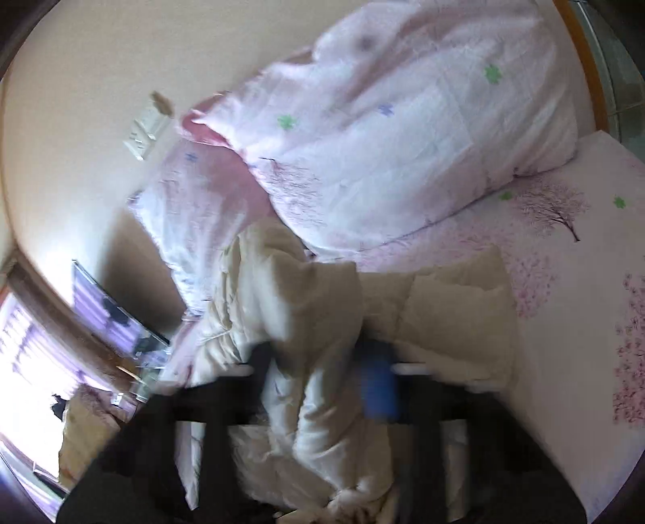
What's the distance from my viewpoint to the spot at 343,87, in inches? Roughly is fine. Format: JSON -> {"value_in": 8}
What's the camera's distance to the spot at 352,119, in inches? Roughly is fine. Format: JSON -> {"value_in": 9}
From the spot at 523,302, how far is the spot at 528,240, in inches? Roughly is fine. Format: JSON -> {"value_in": 3}
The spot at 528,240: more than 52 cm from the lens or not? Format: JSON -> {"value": false}
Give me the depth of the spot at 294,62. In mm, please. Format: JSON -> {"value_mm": 199}
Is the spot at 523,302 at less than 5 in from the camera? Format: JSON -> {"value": false}
